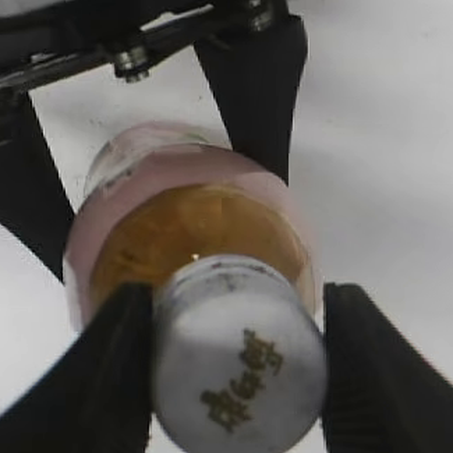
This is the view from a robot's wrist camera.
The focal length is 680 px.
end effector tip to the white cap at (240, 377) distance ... 1 cm
